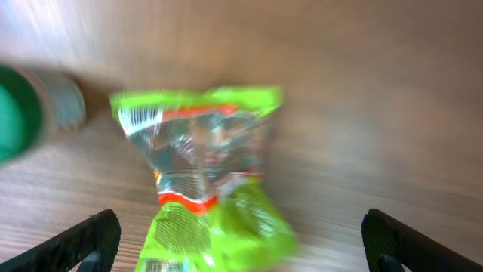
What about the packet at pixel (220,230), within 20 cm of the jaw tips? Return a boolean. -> True
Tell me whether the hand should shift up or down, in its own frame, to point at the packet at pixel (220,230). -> Down
